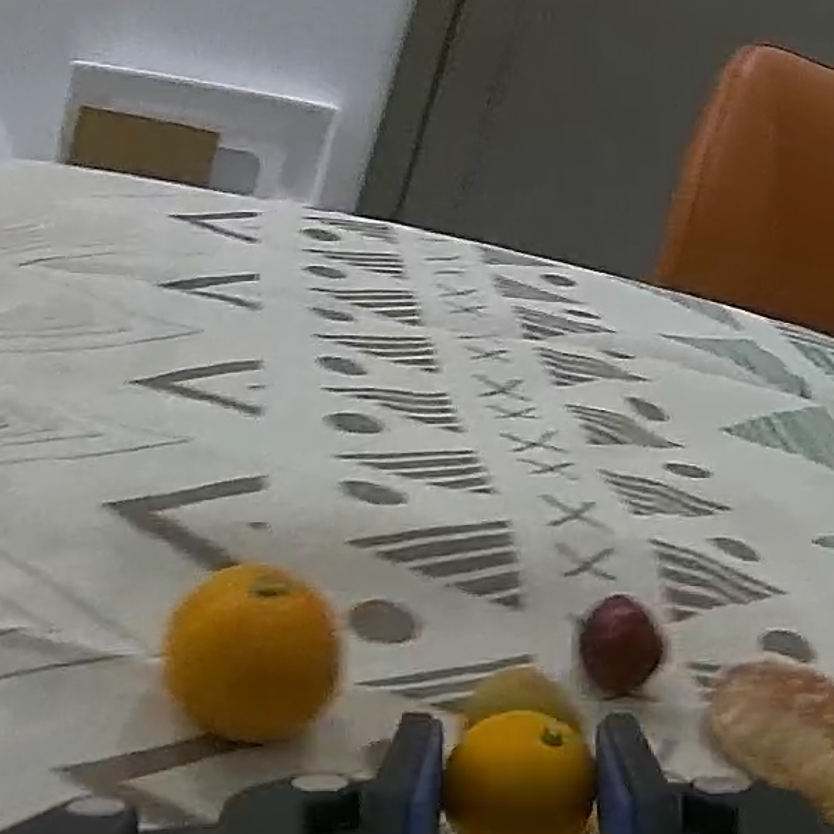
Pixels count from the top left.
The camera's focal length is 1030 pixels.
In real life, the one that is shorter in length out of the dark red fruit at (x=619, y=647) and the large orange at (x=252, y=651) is the dark red fruit.
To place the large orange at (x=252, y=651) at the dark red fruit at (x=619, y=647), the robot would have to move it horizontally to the right in the image.
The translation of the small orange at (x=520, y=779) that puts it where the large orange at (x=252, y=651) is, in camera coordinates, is 5 cm to the left, 1 cm up and 7 cm forward.
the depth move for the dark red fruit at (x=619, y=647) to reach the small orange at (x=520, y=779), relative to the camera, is closer
